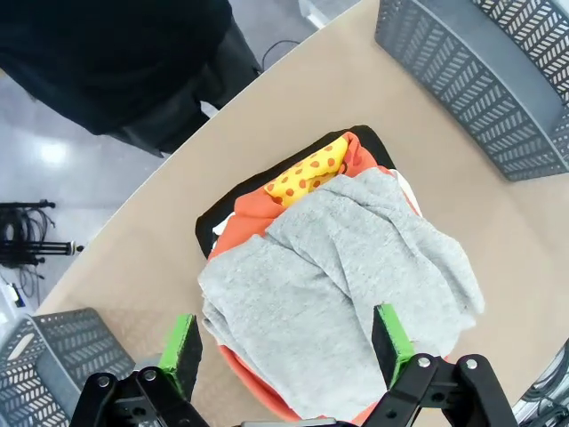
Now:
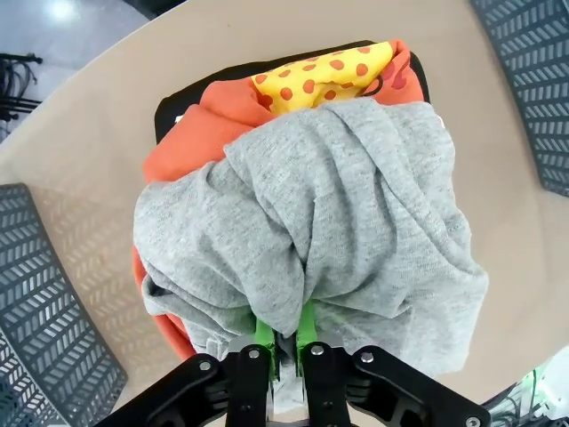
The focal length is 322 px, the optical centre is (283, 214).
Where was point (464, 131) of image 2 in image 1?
[427, 167]
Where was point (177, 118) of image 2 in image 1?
[215, 228]
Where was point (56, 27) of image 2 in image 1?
[58, 172]
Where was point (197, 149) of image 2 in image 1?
[241, 242]
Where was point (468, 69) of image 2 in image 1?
[413, 118]
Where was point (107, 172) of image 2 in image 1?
[164, 284]
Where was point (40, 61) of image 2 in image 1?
[53, 206]
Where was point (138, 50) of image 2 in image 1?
[163, 184]
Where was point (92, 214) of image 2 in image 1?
[159, 321]
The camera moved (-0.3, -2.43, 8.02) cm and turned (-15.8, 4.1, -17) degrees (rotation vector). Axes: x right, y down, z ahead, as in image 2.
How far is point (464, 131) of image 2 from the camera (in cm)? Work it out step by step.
Match in image 1: (427, 167)
Lens distortion: too large to triangulate
Estimated depth ~ 27.1 cm
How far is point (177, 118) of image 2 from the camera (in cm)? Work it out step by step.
Match in image 1: (215, 228)
Lens distortion: too large to triangulate
Estimated depth ~ 22.2 cm
